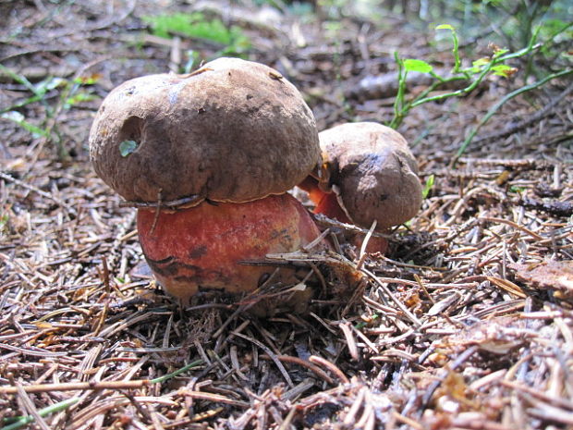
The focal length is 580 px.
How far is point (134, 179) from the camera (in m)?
0.226
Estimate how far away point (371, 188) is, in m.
0.266
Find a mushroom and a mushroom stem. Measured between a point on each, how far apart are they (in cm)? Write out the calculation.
Mushroom: pixel (210, 171), depth ≈ 22.2 cm
Mushroom stem: pixel (223, 244), depth ≈ 24.2 cm
Offset in the image plane ≈ 2.9 cm
Depth offset = 24.2 - 22.2 = 2.0 cm
Straight-line distance = sqrt(offset in the image plane^2 + depth offset^2) = sqrt(2.9^2 + 2.0^2) = 3.5 cm
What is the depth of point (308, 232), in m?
0.261
